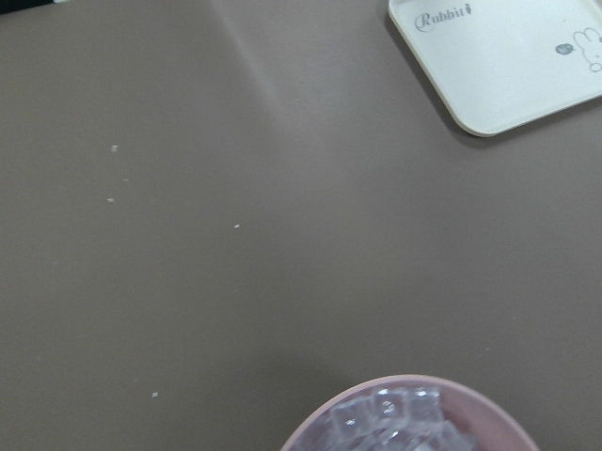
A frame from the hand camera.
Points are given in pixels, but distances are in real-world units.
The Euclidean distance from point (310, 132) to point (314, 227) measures 10.6 cm.
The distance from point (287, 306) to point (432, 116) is 26.7 cm.
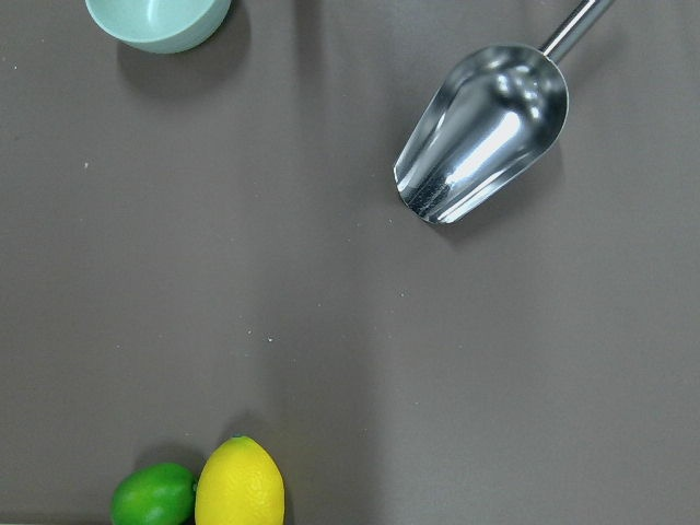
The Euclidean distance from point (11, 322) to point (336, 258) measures 31.6 cm.
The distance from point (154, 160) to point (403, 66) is 24.4 cm.
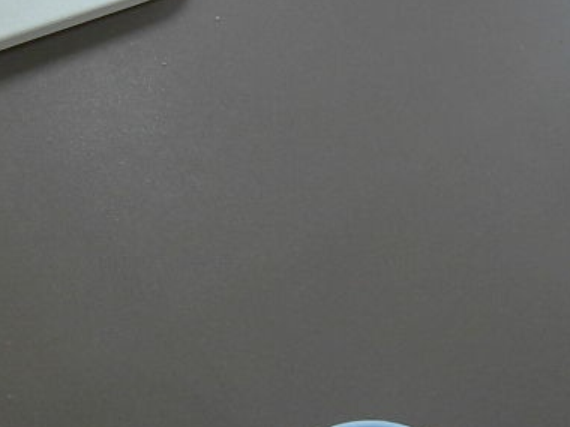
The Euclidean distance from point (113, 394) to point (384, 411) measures 10.4 cm.
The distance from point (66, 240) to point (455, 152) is 18.7 cm.
